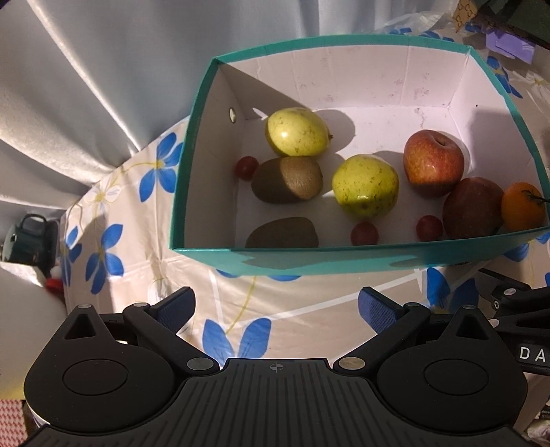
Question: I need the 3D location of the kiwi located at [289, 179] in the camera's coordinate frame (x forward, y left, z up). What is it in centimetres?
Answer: 23.4, -1.3, 4.4

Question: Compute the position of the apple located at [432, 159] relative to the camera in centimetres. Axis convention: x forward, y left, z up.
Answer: 19.0, -13.8, 6.0

